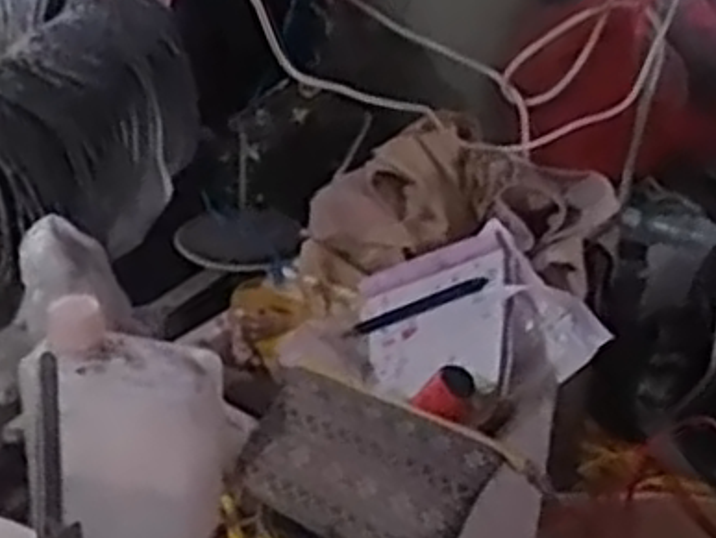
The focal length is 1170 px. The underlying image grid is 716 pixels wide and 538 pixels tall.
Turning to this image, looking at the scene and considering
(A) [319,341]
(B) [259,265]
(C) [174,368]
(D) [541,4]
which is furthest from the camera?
(D) [541,4]

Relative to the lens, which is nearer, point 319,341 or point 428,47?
point 319,341

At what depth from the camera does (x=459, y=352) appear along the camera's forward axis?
0.838 m

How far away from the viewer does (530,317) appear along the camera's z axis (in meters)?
0.845

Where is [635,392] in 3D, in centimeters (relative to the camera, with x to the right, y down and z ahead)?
(26.1, 11.7, 108.9)

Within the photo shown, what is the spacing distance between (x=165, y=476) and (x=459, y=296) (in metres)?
0.263

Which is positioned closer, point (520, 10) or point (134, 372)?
point (134, 372)

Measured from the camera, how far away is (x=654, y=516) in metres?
1.000

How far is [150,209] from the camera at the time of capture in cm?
109.1

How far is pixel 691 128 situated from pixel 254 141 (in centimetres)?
42.5

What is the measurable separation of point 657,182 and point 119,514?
68.0 centimetres

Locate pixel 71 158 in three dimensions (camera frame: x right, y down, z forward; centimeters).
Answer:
(-25.3, -9.8, 105.8)

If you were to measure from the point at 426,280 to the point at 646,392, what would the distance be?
1.019 ft

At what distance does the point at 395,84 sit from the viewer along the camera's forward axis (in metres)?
1.282

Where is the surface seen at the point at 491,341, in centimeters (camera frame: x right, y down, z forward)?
(9.3, 5.0, 81.1)

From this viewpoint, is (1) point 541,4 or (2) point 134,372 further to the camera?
(1) point 541,4

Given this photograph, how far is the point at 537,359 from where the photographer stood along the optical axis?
0.859m

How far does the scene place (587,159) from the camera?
1111 mm

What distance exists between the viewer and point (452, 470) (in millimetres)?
694

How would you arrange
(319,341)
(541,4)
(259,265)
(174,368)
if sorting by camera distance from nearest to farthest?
(174,368), (319,341), (259,265), (541,4)

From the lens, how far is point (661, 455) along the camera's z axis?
103.6 cm

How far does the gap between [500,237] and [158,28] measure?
1.499ft

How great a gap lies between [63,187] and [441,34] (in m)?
0.440
